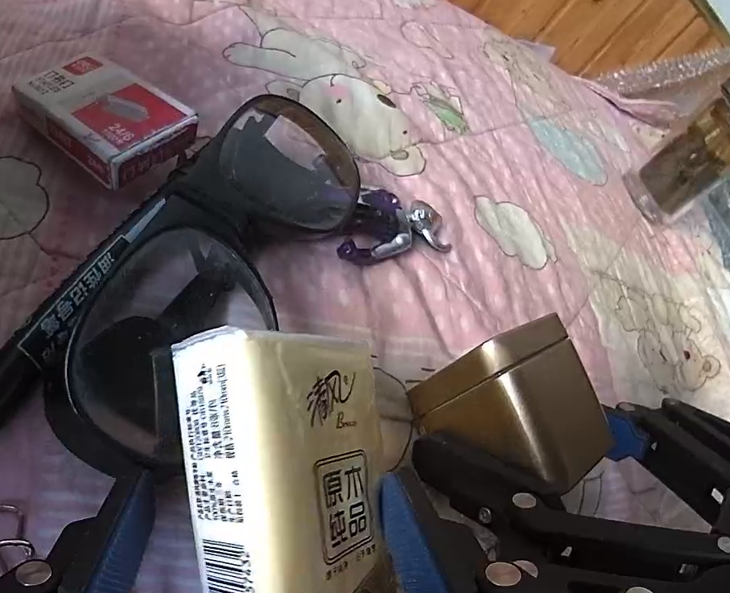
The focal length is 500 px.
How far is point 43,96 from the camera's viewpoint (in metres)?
0.14

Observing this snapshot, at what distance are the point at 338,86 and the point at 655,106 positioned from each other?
1.859 feet

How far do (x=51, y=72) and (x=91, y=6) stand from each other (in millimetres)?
84

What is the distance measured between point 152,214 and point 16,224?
5.2 centimetres

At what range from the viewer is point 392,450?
0.515ft

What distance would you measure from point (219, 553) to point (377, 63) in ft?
0.95

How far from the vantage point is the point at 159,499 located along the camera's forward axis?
114 mm

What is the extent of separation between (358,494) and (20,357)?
90mm

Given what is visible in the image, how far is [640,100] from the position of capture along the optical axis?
576 millimetres

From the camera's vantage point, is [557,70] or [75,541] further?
[557,70]

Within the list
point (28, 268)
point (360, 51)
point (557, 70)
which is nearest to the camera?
point (28, 268)

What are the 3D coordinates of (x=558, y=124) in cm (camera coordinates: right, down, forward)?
(17.9, -15.6, 40.9)

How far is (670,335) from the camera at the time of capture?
32.7 cm

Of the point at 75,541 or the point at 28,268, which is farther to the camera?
the point at 28,268

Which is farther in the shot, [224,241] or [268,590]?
[224,241]

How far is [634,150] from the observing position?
1.741 ft

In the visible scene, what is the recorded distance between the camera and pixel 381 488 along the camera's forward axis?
114 mm

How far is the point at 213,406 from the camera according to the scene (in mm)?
88

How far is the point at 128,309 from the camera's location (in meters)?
0.11

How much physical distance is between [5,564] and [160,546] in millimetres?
42

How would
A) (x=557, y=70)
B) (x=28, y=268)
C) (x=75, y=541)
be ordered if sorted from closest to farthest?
(x=75, y=541) < (x=28, y=268) < (x=557, y=70)

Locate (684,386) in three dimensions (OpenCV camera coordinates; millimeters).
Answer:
(239, 56, 307)

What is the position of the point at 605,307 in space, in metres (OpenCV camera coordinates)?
(0.150, 0.003, 0.283)
